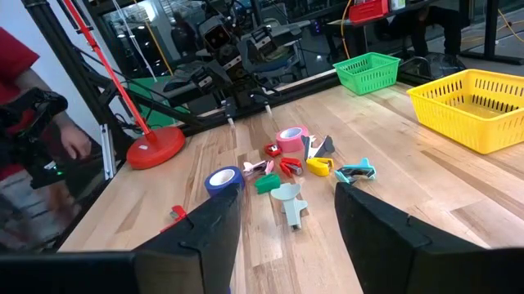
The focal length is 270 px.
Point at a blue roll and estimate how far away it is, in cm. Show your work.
Position in the image: (226, 176)
Edge pixels: (204, 185), (242, 175)
Size in the image = √((242 - 204)² + (185 - 175)²) = 39 px
Physical size ≈ 6.2 cm
Depth = focal length · physical size / size in the image = 270 · 6.2 / 39 = 42.9 cm
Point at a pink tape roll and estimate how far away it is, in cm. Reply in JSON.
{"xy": [288, 135], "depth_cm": 50.6}
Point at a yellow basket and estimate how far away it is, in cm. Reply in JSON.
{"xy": [468, 104], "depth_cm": 42.7}
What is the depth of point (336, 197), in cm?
10.2
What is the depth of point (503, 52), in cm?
267.6
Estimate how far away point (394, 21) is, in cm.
268.5
